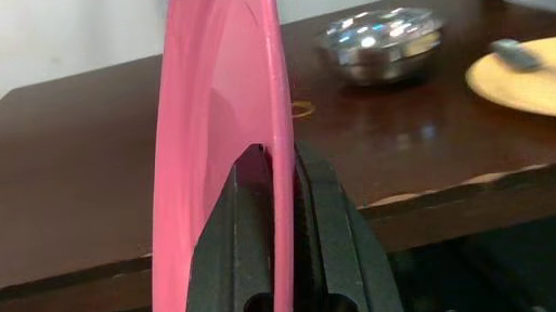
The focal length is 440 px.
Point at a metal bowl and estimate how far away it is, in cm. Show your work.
Position in the image: (384, 46)
Edge pixels: (323, 53), (441, 40)
Size in the image = √((441 − 323)² + (53 − 40)²) = 119 px
Actual size ≈ 14.1 cm
Distance = focal length × actual size / size in the image = 440 × 14.1 / 119 = 52.1 cm
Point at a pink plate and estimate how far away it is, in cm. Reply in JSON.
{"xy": [225, 91], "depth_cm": 16.0}
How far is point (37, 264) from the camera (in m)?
0.41
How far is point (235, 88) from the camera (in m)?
0.15
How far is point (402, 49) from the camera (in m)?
0.53
